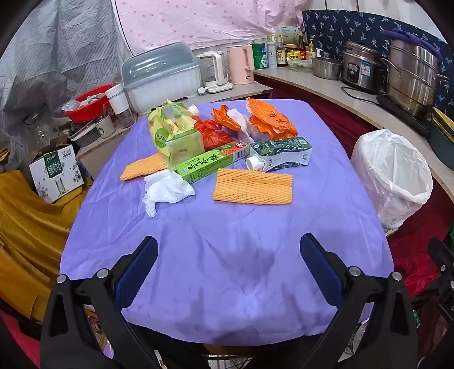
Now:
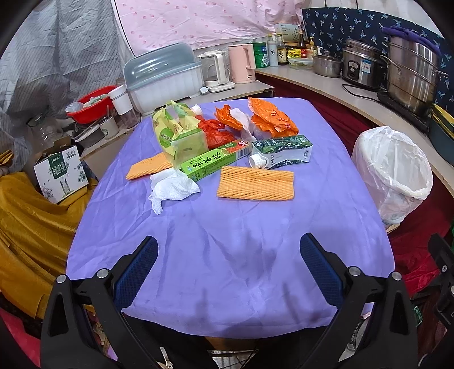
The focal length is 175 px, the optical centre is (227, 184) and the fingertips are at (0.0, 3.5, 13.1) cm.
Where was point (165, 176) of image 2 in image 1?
[159, 178]
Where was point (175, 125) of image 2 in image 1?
[171, 125]
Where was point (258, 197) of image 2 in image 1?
[256, 201]
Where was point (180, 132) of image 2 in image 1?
[175, 132]
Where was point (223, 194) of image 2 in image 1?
[219, 197]
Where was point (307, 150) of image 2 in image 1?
[306, 152]
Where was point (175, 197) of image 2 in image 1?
[169, 200]
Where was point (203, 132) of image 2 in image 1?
[200, 133]
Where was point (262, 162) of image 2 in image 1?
[260, 165]
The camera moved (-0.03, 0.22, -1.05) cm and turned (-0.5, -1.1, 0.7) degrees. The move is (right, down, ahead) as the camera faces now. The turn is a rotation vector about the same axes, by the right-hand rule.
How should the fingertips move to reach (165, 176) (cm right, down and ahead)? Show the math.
In image 1: (159, 178)
Lens distortion: small
Corrected for the turn = (159, 178) rotated by (0.5, 1.1, -0.7) degrees = (163, 177)
Disparity in x = 163 - 165 = -2 px, too small to triangulate
Depth ~ 34.4 cm
Right of the camera ~ -12.9 cm
Down from the camera ~ -1.5 cm
From the fingertips = (right, down, depth) - fingertips = (-12.9, -1.5, 34.4) - (0.0, 3.5, 13.1) = (-12.9, -5.0, 21.3) cm
Between the fingers? no
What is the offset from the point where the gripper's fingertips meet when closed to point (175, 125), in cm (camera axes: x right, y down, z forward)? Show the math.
In image 1: (171, 125)
Lens distortion: small
Corrected for the turn = (171, 125) rotated by (0.5, 1.1, -0.7) degrees = (174, 124)
Disparity in x = 174 - 175 = -1 px, too small to triangulate
Depth ~ 31.4 cm
Right of the camera ~ -10.0 cm
Down from the camera ~ -11.3 cm
From the fingertips = (right, down, depth) - fingertips = (-10.0, -11.3, 31.4) - (0.0, 3.5, 13.1) = (-10.0, -14.8, 18.3) cm
Between the fingers? no
